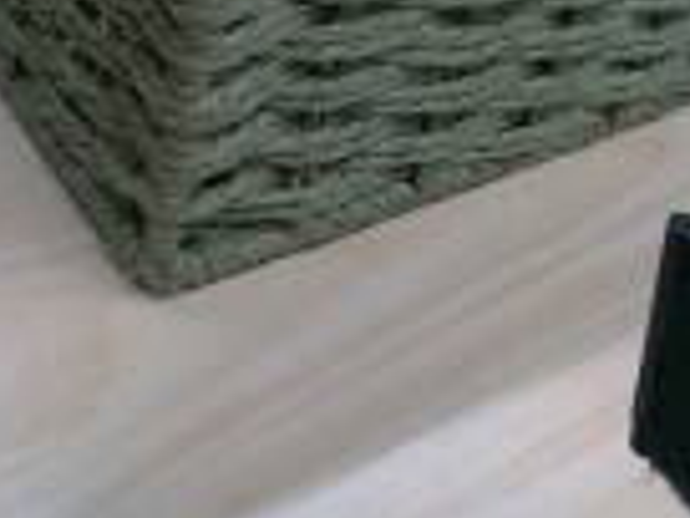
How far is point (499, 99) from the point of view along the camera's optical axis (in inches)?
8.93

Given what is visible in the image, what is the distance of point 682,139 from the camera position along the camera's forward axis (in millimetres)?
270

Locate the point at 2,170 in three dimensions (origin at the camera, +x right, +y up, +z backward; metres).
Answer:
(-0.069, 0.018, -0.214)

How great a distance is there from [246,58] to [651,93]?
0.120 meters

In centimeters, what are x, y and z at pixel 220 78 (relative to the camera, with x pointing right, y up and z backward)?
(-2.0, 2.9, -17.5)

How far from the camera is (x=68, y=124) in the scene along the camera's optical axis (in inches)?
8.07

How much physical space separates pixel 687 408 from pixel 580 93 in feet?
0.495

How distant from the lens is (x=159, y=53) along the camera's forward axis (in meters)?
0.175

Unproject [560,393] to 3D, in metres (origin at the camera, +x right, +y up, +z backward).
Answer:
(0.037, -0.024, -0.211)

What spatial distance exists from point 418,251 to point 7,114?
0.295ft

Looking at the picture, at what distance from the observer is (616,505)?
0.198 m

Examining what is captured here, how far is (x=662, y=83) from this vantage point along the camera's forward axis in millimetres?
263

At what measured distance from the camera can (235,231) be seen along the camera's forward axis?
0.659 ft

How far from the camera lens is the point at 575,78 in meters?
0.240

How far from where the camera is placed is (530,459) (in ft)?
0.656

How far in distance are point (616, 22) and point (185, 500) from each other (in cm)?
13.0

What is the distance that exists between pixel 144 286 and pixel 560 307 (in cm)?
8.1
